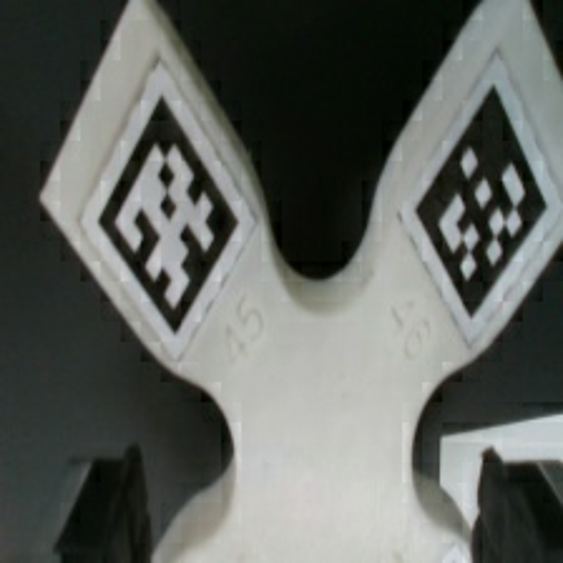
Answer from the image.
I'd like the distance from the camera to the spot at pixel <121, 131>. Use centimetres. Its depth is about 7.6cm.
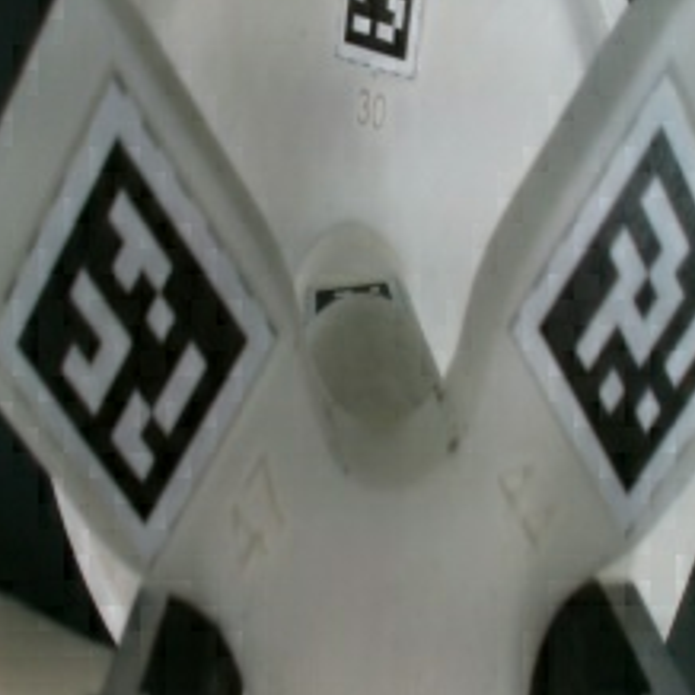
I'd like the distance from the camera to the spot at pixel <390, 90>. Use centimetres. Its depth is about 16.0cm.
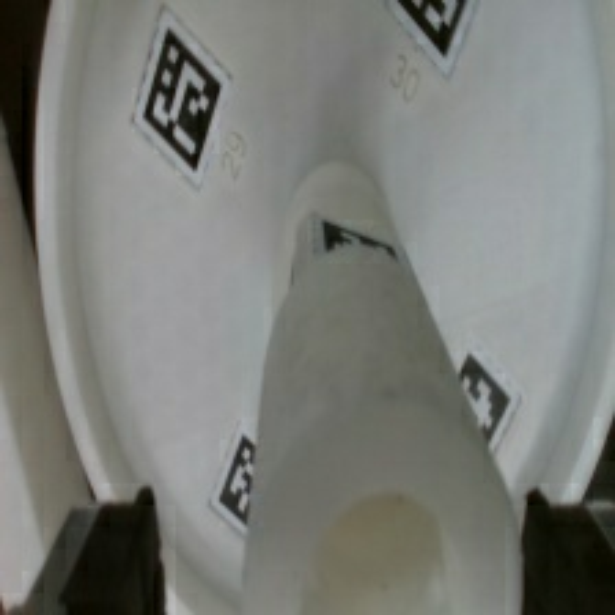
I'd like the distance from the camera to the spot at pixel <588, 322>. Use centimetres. Its depth is about 15.2cm.
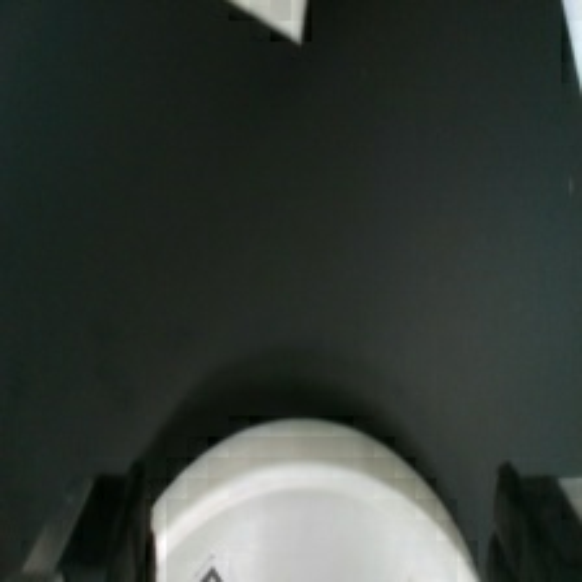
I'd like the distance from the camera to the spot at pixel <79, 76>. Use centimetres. Its depth is about 15.1cm.
